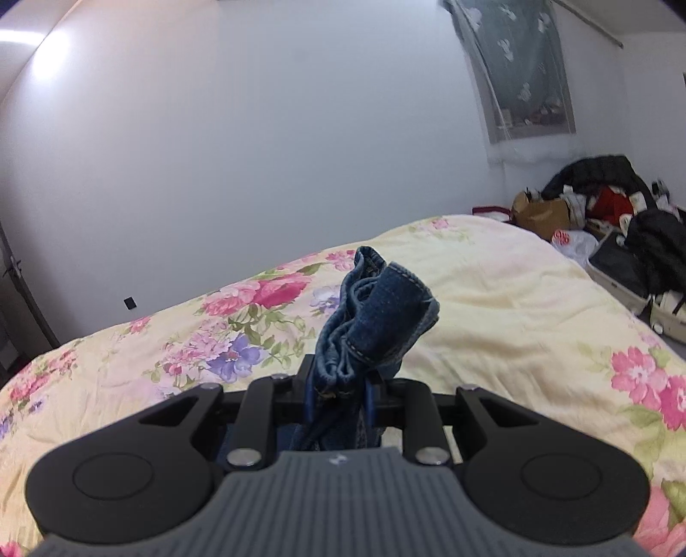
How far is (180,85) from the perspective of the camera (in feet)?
4.42

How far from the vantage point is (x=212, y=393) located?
8.5 centimetres

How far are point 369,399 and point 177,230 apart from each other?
6.328 ft

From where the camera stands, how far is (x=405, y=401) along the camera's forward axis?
86 mm

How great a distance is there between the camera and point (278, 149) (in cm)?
158.0

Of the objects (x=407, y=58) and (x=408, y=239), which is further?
(x=407, y=58)

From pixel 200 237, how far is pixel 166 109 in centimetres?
79.5

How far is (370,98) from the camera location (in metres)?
1.50

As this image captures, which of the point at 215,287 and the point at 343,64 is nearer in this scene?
the point at 343,64

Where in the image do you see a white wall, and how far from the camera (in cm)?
(257, 150), 157.2 cm

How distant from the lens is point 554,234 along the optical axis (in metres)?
1.42

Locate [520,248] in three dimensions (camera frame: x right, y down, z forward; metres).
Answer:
(0.312, -0.068, 0.488)

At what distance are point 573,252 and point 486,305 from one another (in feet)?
4.32

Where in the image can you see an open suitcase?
(619, 265)

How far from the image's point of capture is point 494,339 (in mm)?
355

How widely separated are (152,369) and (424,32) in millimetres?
1973

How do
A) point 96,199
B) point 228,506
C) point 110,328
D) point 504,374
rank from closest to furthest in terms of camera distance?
point 228,506, point 504,374, point 110,328, point 96,199

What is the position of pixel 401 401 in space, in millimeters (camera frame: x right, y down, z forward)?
(18, 34, 90)

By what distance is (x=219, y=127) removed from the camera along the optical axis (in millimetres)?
1493
